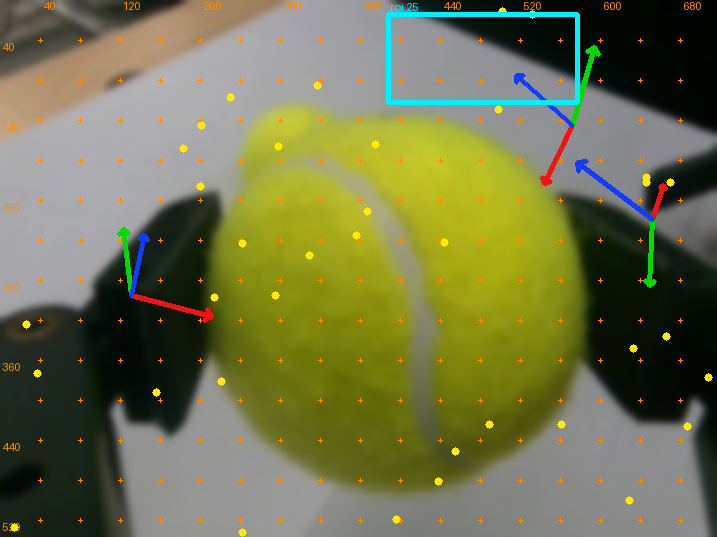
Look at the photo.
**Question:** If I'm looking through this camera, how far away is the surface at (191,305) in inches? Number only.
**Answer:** 3.5

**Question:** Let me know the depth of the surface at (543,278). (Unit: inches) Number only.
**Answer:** 2.9

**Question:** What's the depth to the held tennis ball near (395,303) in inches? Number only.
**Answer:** 2.7

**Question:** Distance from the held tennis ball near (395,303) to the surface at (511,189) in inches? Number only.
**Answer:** 1.1

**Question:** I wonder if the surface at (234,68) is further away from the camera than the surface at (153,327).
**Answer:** Yes

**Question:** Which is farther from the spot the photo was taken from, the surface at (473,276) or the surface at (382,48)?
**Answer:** surface at (382,48)

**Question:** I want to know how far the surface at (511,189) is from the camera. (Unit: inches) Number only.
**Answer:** 3.1

